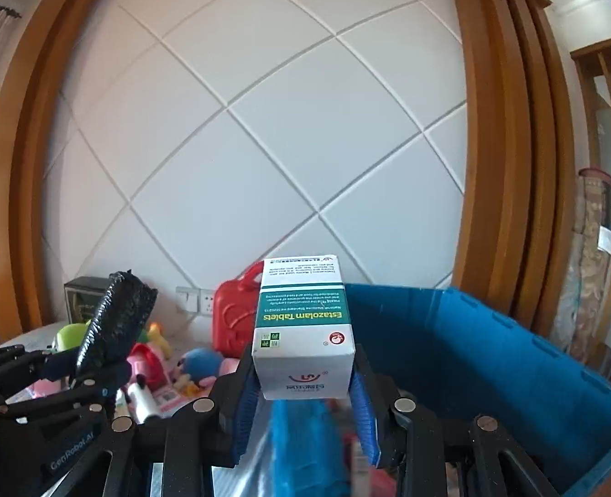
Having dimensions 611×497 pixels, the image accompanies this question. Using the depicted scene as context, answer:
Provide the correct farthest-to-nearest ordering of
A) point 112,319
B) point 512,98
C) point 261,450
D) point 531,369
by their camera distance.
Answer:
point 512,98 → point 261,450 → point 531,369 → point 112,319

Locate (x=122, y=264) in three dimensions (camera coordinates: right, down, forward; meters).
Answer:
(-0.598, 0.038, 0.779)

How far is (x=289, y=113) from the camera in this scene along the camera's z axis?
741 millimetres

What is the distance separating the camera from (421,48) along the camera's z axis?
71.0cm

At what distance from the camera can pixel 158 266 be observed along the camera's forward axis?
78.5 cm

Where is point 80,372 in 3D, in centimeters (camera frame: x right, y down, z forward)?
(-14.7, 7.5, 12.6)

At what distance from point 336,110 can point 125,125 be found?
66.8 cm

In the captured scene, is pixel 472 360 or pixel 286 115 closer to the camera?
pixel 472 360

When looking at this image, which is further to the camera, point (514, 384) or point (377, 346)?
point (377, 346)

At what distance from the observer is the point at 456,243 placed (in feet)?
2.661

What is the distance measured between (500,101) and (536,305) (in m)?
0.676

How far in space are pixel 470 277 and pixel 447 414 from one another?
0.402 metres

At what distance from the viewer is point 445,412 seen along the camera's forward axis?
48.5 centimetres

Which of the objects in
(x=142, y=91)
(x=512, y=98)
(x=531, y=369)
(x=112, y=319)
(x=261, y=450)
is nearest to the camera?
(x=112, y=319)

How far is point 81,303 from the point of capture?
2.198ft

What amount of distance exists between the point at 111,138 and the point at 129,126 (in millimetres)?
78

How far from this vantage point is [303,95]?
73.4 cm

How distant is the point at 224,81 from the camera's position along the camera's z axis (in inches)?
28.18

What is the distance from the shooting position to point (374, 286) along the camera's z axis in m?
0.597

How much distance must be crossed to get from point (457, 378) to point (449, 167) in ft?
2.023

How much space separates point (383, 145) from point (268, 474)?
0.843m

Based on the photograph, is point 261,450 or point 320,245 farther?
point 320,245

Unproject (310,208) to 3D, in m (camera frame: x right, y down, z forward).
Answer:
(0.014, -0.113, 0.782)
